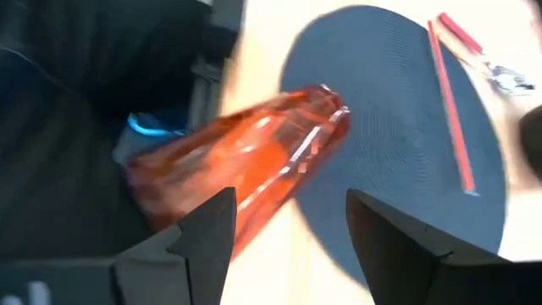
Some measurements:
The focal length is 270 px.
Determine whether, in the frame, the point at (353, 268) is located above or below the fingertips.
Below.
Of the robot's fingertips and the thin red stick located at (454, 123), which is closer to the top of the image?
The thin red stick located at (454, 123).
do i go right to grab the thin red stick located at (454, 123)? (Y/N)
Y.
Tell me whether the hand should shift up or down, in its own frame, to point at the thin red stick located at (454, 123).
Down.
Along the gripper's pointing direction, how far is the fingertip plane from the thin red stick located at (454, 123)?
27 cm.
